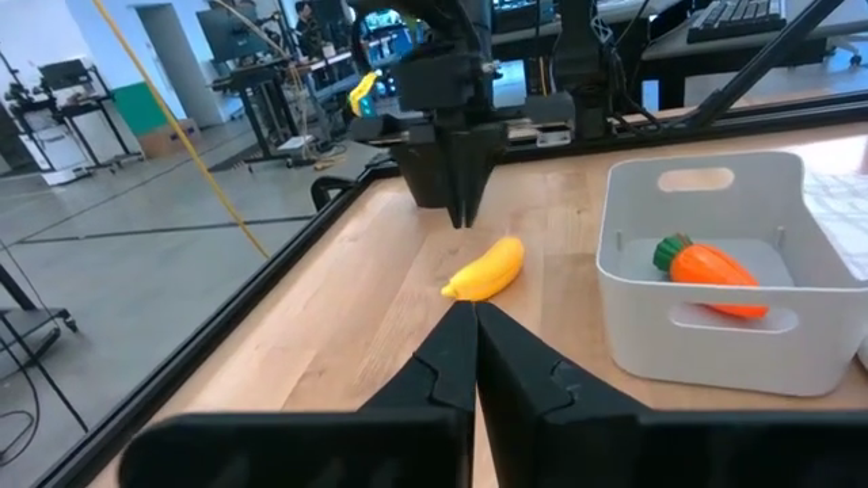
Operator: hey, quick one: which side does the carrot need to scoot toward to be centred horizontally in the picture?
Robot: left
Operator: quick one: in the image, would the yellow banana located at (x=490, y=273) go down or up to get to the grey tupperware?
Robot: down
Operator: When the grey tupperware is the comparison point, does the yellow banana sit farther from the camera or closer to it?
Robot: farther
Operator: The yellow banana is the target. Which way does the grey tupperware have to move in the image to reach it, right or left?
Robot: left
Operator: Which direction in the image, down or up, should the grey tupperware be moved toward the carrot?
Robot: up
